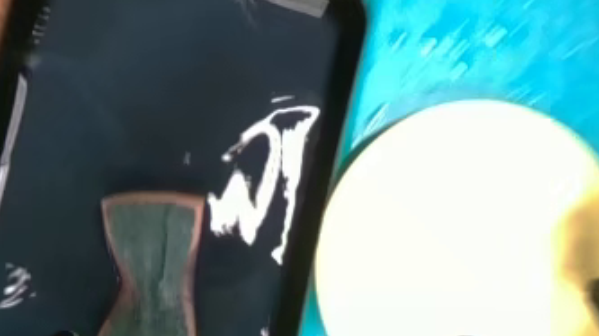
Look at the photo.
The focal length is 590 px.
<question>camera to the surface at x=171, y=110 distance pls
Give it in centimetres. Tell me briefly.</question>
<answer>Depth: 33.4 centimeters.</answer>
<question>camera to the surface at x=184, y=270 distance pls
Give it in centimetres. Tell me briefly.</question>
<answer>Depth: 31.6 centimeters.</answer>
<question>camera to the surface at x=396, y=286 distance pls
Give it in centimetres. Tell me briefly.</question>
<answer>Depth: 35.1 centimeters.</answer>
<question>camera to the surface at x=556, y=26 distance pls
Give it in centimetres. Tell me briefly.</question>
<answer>Depth: 37.8 centimeters.</answer>
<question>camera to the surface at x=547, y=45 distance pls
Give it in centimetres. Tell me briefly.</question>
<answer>Depth: 37.6 centimeters.</answer>
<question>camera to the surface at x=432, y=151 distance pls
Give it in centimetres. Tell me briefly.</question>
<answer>Depth: 35.7 centimeters.</answer>
